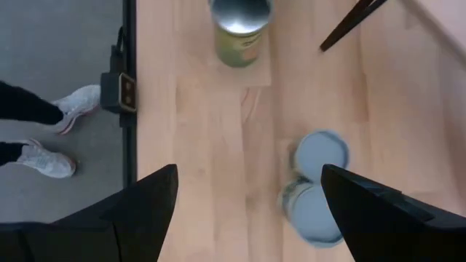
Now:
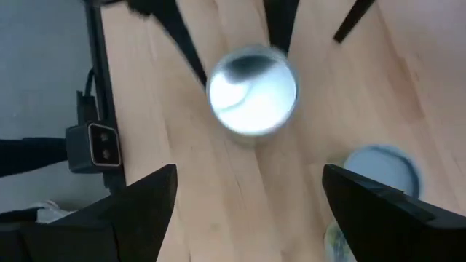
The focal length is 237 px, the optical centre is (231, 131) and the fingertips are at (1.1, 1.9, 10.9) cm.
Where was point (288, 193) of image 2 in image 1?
[260, 157]
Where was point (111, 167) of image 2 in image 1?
[129, 111]
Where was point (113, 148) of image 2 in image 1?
[133, 96]
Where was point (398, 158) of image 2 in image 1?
[338, 142]
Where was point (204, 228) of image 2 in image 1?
[192, 171]
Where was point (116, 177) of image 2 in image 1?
[130, 120]
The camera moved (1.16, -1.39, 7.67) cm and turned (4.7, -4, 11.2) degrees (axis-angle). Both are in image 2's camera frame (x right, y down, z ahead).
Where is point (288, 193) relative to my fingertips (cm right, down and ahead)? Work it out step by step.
Match in image 1: (260, 157)
Lens distortion: small
Corrected for the turn = (260, 157) rotated by (-4.7, 4, -11.2) degrees = (284, 169)
Disparity in y = 169 − 193 = -24 px
Pixels from centre = 169 − 131 = 38 px
Depth = (focal length × move down − pixels from centre × move ahead) / disparity = (237 × (-1.39) − 38 × 7.67) / (-24) = (-329.43 − 291.46) / (-24) = -620.89 / (-24) = 25.9 cm
Right of the camera = (x − centre x) × depth / focal length = (288 − 231) × 25.9 / 237 = 6.2 cm
Down from the camera = (y − centre y) × depth / focal length = (193 − 131) × 25.9 / 237 = 6.8 cm
From the fingertips = (right, down, depth) − fingertips = (6.2, 6.8, 25.9) − (1.1, 1.9, 10.9) = (5.1, 4.9, 15.0) cm
Would the fingertips close on that exact spot? no
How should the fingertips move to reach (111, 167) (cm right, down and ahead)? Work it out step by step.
Match in image 1: (129, 111)
Lens distortion: small
Corrected for the turn = (129, 111) rotated by (-4.7, 4, -11.2) degrees = (148, 149)
Disparity in x = 148 − 111 = 37 px
Pixels from centre = 148 − 231 = -83 px
Depth = (focal length × move right − pixels from centre × move ahead) / disparity = (237 × 1.16 − (-83) × 7.67) / 37 = (274.92 − (-636.61)) / 37 = 911.53 / 37 = 24.6 cm
Right of the camera = (x − centre x) × depth / focal length = (111 − 231) × 24.6 / 237 = -12.5 cm
Down from the camera = (y − centre y) × depth / focal length = (167 − 131) × 24.6 / 237 = 3.7 cm
From the fingertips = (right, down, depth) − fingertips = (-12.5, 3.7, 24.6) − (1.1, 1.9, 10.9) = (-13.6, 1.8, 13.7) cm
Would the fingertips close on that exact spot? no
